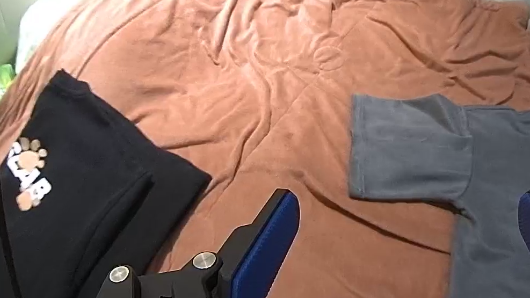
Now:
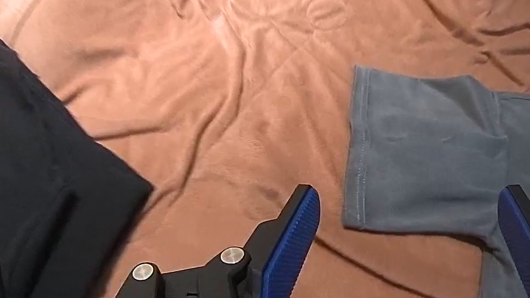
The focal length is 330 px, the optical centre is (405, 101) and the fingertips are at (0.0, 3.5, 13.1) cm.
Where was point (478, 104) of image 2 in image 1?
[447, 115]
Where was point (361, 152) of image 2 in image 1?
[359, 149]
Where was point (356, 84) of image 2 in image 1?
[354, 106]
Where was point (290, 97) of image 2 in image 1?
[306, 116]
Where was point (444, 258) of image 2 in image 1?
[424, 217]
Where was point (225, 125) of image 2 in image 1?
[261, 136]
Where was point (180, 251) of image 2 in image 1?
[231, 218]
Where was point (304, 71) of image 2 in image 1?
[315, 99]
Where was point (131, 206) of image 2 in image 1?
[195, 189]
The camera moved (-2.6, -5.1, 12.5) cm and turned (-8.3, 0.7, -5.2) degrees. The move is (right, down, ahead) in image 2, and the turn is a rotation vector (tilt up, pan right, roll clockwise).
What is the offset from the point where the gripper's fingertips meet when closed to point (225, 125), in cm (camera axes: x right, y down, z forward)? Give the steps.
Match in image 1: (261, 136)
Lens distortion: large, but it mostly cancels out here
With the camera's turn undone = (261, 136) rotated by (8.3, -0.7, 5.2) degrees = (256, 75)
Parallax in y = 75 − 125 = -50 px
Pixels from centre = 75 − 101 = -26 px
Depth = (focal length × move down − pixels from centre × move ahead) ÷ parallax = (330 × (-5.1) − (-26) × 12.5) ÷ (-50) = (-1683 − (-325)) ÷ (-50) = -1358 ÷ (-50) = 27.2 cm
Right of the camera ≈ -16.6 cm
Down from the camera ≈ 2.2 cm
Offset = (right, down, depth) − fingertips = (-16.6, 2.2, 27.2) − (0.0, 3.5, 13.1) = (-16.6, -1.3, 14.1) cm
Is that point where the fingertips would close? no
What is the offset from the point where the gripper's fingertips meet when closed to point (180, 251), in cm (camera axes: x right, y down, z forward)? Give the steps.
Match in image 1: (231, 218)
Lens distortion: too large to triangulate
Depth by eye ≈ 18.6 cm
Right of the camera ≈ -16.9 cm
Down from the camera ≈ 11.2 cm
Offset = (right, down, depth) − fingertips = (-16.9, 11.2, 18.6) − (0.0, 3.5, 13.1) = (-16.9, 7.7, 5.5) cm
Is that point where the fingertips would close? no
